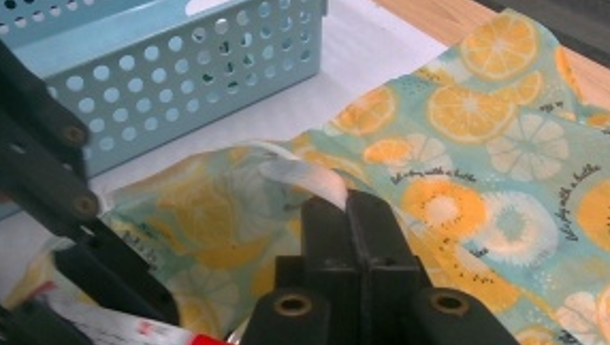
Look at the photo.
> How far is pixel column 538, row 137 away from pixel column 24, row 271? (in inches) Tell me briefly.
Around 11.8 inches, point to point.
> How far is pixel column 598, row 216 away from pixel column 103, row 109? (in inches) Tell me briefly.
Around 11.0 inches, point to point.
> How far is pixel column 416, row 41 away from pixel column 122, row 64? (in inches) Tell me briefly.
Around 9.2 inches, point to point.
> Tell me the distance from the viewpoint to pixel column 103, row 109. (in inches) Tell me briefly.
Approximately 10.6 inches.
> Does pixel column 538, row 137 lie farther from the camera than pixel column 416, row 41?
No.
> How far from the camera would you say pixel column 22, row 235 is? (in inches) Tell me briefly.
About 10.7 inches from the camera.
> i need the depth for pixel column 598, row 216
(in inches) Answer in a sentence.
It's 9.6 inches away.
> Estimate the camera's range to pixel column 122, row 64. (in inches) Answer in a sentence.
I'd estimate 10.2 inches.
